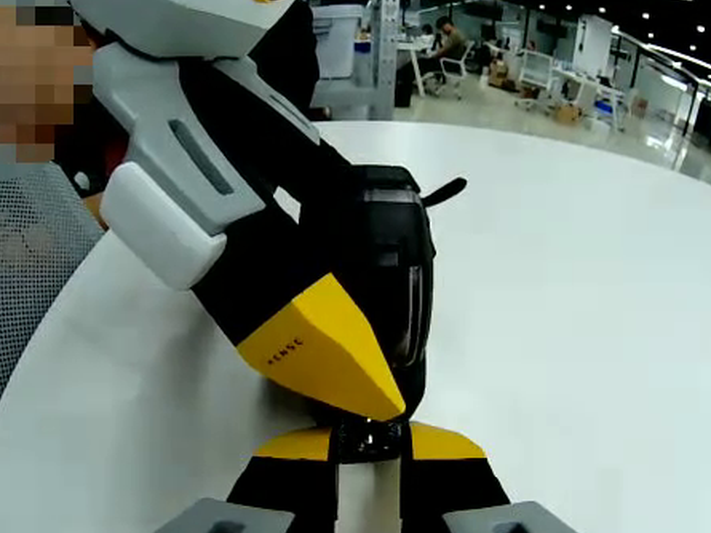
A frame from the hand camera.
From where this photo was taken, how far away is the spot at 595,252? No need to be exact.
About 229 millimetres
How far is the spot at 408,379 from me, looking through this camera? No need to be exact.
About 119 millimetres
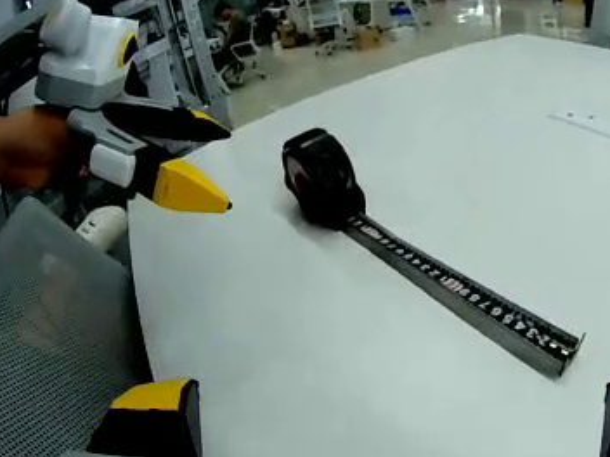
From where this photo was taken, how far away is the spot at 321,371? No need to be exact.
About 238 millimetres
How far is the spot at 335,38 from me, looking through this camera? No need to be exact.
About 4514 millimetres
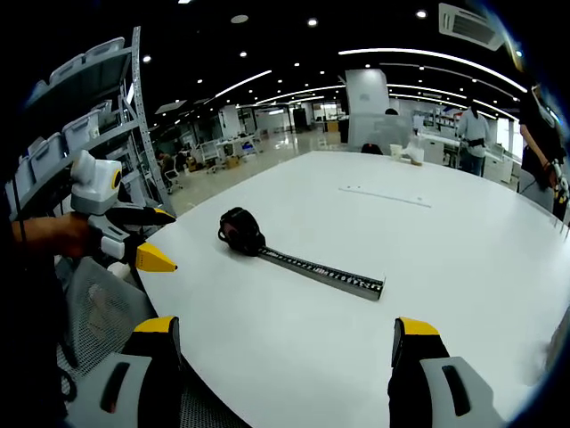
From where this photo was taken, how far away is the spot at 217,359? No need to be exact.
About 187 millimetres
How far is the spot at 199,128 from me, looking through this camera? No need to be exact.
About 4851 millimetres
